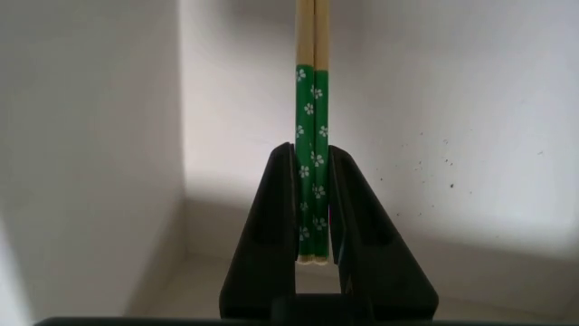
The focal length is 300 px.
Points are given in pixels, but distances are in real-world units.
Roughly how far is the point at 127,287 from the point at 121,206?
0.054 metres

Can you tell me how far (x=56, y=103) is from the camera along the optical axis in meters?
0.113

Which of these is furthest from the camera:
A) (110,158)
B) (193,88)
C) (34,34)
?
(193,88)

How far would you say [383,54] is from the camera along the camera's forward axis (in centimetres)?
18.3

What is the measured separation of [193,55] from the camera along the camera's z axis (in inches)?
7.79

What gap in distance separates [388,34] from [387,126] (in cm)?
5.7

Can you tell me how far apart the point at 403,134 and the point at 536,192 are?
0.329 ft

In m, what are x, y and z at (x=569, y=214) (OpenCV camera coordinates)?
(0.196, 0.036, 0.204)

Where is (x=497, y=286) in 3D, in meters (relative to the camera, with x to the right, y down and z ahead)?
(0.171, 0.101, 0.239)

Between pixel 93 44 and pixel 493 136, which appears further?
pixel 493 136

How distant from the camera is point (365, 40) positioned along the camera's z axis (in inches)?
7.11

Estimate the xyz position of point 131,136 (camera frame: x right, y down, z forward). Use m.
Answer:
(-0.085, -0.014, 0.164)

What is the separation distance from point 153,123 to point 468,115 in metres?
0.199

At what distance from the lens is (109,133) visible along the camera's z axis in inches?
5.78

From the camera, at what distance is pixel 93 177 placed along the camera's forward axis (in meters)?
0.140

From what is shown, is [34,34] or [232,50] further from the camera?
[232,50]

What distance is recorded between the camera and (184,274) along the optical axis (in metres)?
0.246

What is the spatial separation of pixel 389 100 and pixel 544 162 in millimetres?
110

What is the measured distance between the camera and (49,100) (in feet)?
0.361

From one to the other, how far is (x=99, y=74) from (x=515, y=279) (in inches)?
12.32

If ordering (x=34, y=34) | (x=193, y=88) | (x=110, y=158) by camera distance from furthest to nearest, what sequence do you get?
1. (x=193, y=88)
2. (x=110, y=158)
3. (x=34, y=34)

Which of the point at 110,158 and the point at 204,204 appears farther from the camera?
the point at 204,204

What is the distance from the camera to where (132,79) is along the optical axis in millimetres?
157
